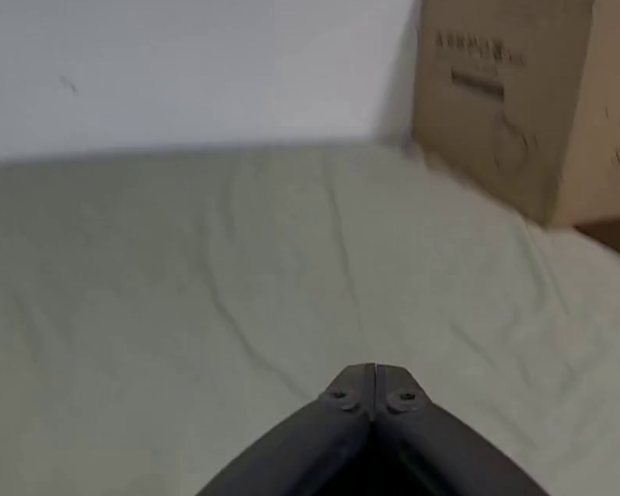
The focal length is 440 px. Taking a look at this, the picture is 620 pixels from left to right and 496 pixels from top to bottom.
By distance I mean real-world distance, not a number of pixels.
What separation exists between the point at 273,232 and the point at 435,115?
0.621 meters

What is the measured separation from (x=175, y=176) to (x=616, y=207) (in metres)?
0.923

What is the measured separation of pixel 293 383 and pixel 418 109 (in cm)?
94.4

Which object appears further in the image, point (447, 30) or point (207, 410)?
point (447, 30)

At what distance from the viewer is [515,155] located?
31.07 inches

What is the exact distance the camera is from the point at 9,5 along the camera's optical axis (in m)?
0.792

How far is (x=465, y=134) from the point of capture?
954mm

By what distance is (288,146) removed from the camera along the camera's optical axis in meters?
1.088

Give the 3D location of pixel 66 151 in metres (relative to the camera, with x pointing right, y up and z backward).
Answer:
(-0.630, 0.219, -1.011)

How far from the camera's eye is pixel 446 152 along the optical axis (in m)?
1.044

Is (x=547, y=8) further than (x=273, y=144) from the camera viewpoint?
No

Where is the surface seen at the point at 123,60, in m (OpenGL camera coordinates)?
(-0.464, 0.429, -0.941)

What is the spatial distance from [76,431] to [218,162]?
27.52 inches

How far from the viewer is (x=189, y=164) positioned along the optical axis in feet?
3.147

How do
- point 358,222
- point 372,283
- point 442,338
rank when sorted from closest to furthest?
1. point 442,338
2. point 372,283
3. point 358,222

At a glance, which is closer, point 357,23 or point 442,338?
point 442,338

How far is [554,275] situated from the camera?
0.597 metres

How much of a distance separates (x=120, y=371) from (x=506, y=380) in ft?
1.338

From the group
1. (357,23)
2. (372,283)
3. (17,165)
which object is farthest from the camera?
(357,23)

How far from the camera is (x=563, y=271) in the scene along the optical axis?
1.986 ft

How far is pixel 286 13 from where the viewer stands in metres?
0.981

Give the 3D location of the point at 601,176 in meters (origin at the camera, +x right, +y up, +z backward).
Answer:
(0.547, 0.120, -0.697)

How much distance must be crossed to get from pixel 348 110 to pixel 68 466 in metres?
1.052
